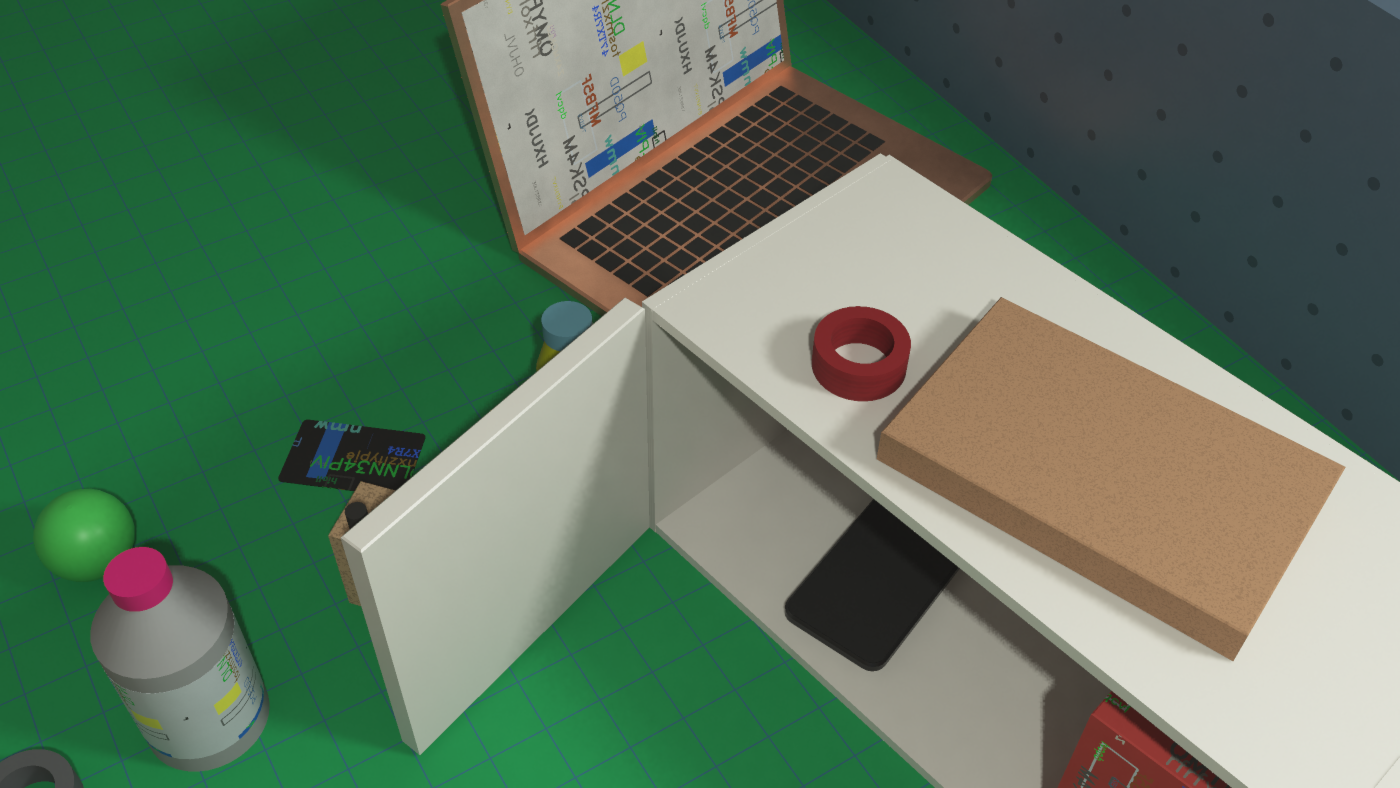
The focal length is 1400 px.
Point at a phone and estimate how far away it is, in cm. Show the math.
Position in the image: (870, 589)
Edges: (825, 555), (914, 627)
Span in the image = √((914 - 825)² + (627 - 555)²) = 114 px
Physical span ≈ 7.0 cm
Distance = focal length × physical span / span in the image = 1400 × 7.0 / 114 = 86.0 cm
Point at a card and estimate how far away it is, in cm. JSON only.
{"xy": [351, 456], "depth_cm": 93.1}
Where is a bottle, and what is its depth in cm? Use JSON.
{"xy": [178, 661], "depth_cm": 70.7}
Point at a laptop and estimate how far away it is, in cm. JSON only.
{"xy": [658, 133], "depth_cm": 111.7}
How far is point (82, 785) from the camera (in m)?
0.77
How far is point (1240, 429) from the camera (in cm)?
66.5
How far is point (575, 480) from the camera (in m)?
0.78
